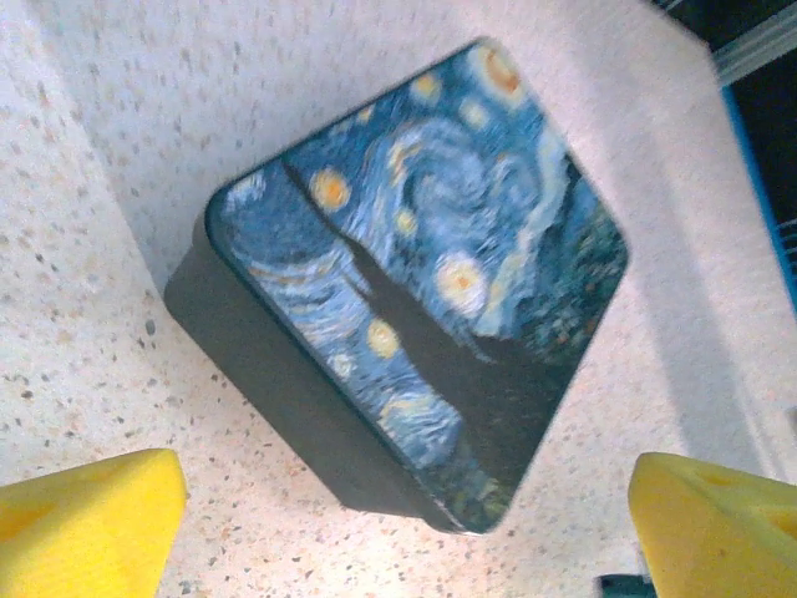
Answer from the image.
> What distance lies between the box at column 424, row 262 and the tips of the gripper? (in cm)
8.1
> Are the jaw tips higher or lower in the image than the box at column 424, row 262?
lower
